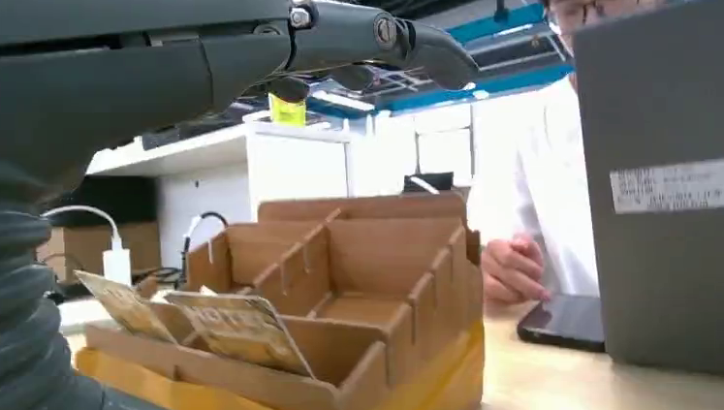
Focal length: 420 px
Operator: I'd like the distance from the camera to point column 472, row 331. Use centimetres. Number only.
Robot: 25.5
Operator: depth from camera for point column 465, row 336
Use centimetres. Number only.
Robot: 24.6
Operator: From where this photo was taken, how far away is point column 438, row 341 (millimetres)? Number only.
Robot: 209
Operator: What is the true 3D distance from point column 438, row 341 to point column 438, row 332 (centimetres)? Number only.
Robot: 0.5
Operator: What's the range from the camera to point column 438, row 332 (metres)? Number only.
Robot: 0.209
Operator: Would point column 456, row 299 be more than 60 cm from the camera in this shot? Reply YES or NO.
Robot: NO
